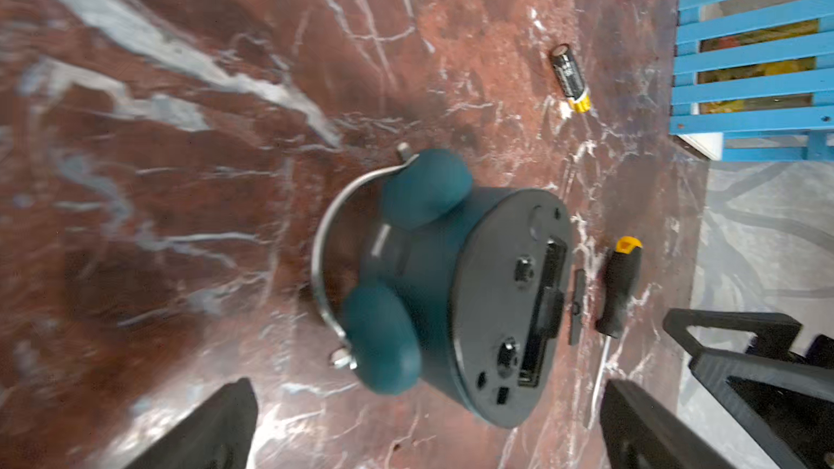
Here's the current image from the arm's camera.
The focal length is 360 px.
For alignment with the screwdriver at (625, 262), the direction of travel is right.
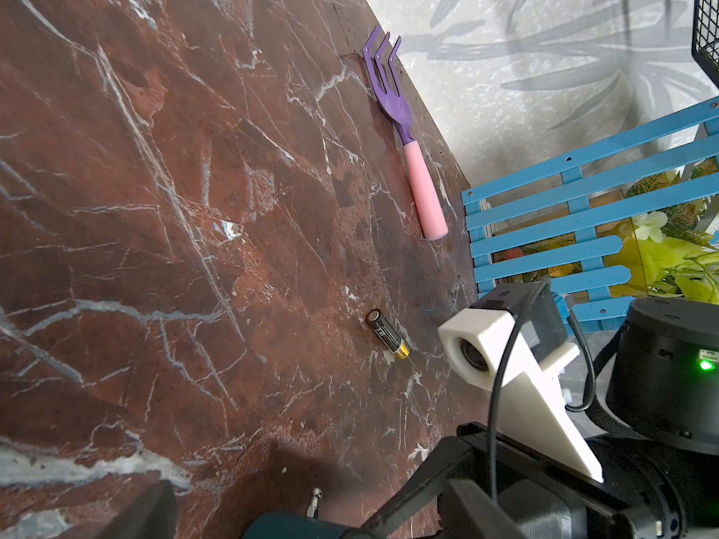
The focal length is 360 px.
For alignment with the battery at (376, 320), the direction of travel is right.
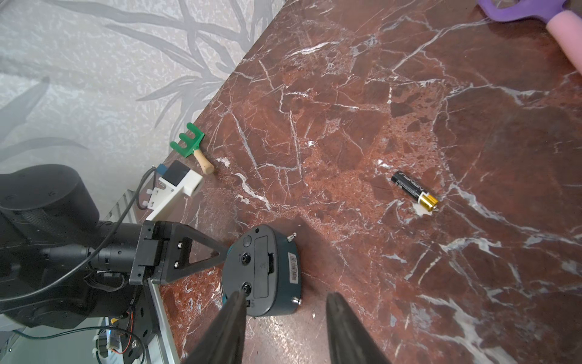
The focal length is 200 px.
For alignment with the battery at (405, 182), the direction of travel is right.
